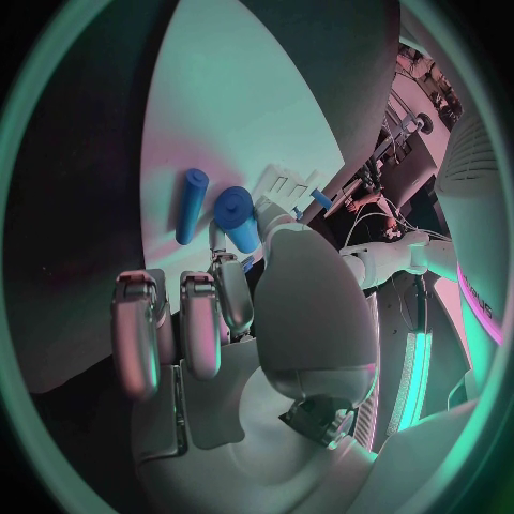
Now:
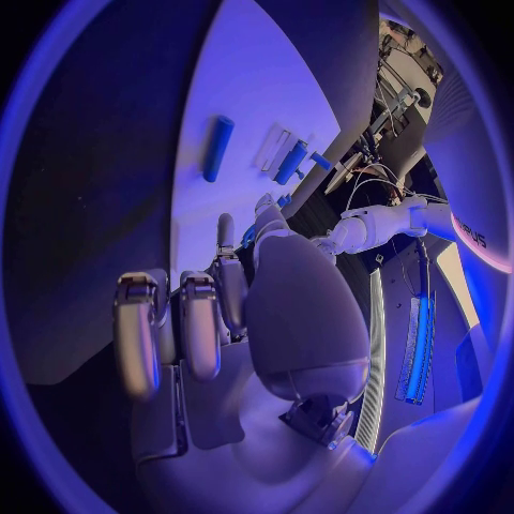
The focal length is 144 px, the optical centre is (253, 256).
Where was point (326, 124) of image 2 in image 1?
[329, 159]
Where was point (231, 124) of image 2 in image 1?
[204, 183]
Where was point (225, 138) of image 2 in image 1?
[196, 201]
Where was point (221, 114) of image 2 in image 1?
[192, 165]
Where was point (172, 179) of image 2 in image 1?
[141, 239]
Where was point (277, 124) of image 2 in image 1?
[272, 167]
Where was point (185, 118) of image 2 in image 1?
[142, 178]
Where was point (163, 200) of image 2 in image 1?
[134, 258]
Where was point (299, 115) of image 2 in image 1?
[299, 153]
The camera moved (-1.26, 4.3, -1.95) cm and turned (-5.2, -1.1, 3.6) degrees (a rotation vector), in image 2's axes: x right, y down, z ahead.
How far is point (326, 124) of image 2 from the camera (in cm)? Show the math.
In image 1: (329, 159)
Lens distortion: too large to triangulate
Depth by eye ≈ 21.4 cm
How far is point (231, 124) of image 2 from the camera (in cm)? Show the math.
In image 1: (204, 183)
Lens distortion: too large to triangulate
Depth by eye ≈ 9.2 cm
